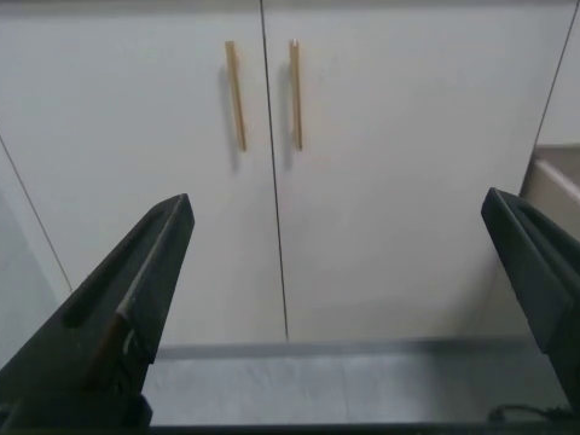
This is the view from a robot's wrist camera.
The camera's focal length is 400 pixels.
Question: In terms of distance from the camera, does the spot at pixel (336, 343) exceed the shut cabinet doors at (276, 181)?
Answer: Yes.

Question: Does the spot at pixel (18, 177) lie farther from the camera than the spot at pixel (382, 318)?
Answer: No.

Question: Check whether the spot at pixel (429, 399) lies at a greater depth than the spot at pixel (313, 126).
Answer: Yes.

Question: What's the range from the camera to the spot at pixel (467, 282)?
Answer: Approx. 71.3 cm.

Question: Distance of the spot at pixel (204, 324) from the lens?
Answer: Approx. 79.3 cm.

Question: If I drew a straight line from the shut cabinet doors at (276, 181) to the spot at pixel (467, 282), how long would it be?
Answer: Approx. 40.0 cm.

